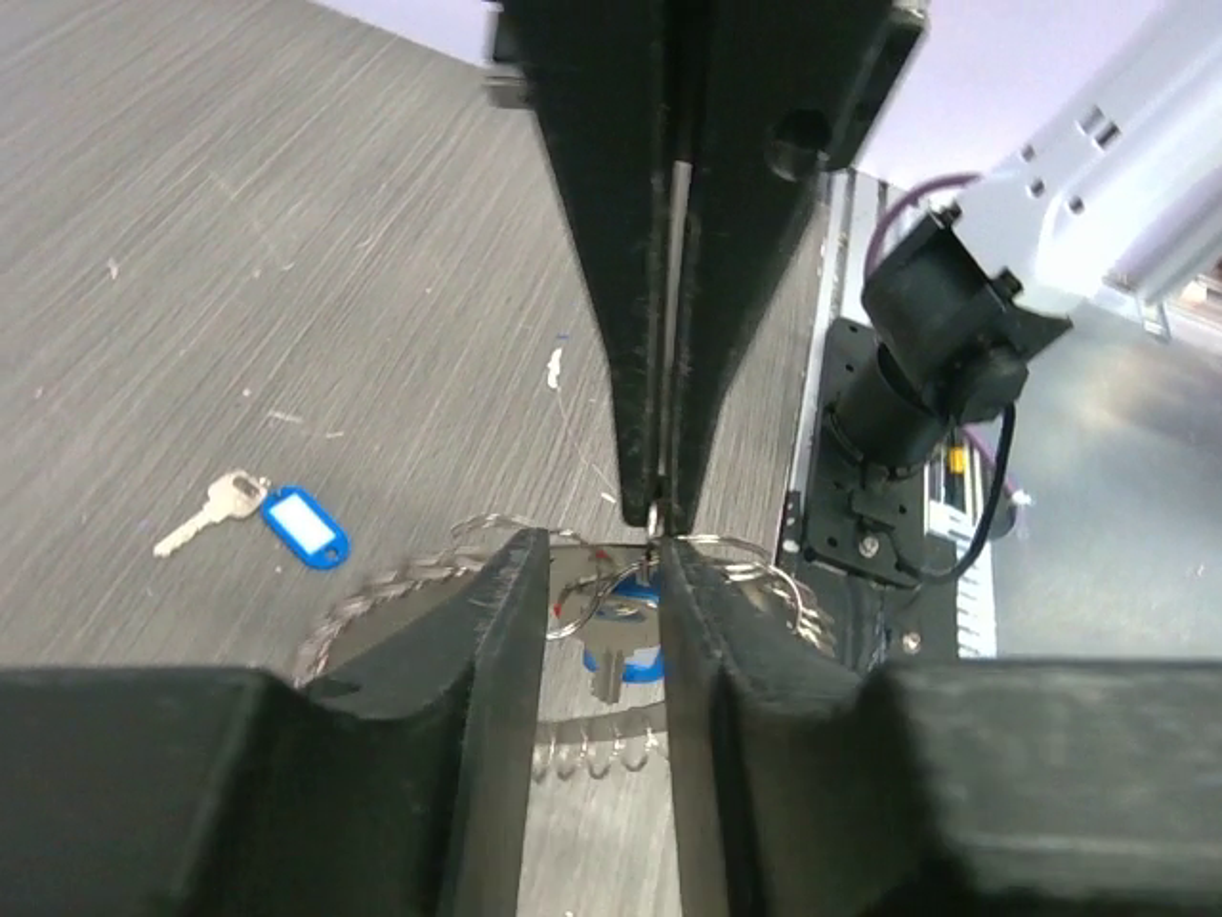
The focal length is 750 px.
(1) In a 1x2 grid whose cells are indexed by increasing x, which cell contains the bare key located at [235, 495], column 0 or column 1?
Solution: column 0
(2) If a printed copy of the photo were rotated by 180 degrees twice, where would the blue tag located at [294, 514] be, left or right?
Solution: left
